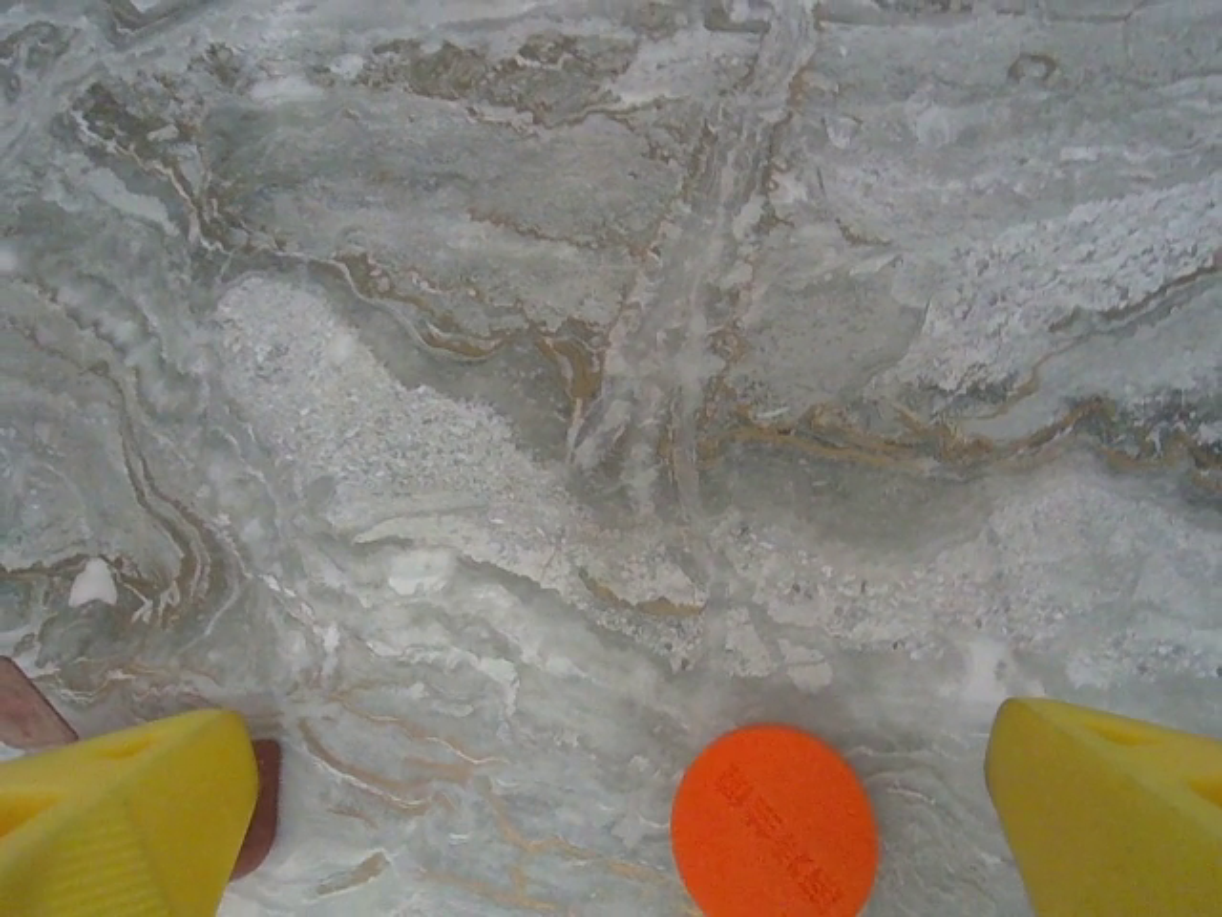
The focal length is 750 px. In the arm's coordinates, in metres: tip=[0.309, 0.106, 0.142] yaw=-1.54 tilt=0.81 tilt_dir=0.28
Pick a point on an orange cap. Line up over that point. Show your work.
Orange cap: at (774, 822)
Going straight down, the gripper lands at: (730, 729)
Error right in the image ≈ 0.009 m
Error up in the image ≈ -0.022 m
Image right, in the arm's axes = (cos(yaw), sin(yaw)) = (cos(-1.54), sin(-1.54)) = (0.031, -1.000)
Image up, in the arm's axes = (-sin(yaw), cos(yaw)) = (1.000, 0.031)
Move = error right × image right + error up × image up = 0.009 × (0.031, -1.000) + (-0.022) × (1.000, 0.031) = (-0.022, -0.010) m
New position = tip + move = (0.309, 0.106) + (-0.022, -0.010) = (0.287, 0.096) m
Distance to move = √((-0.022)² + (-0.010)²) = 0.024 m
Lined up before the move (within 0.02 m)? 0.024 ≥ 0.02, so no
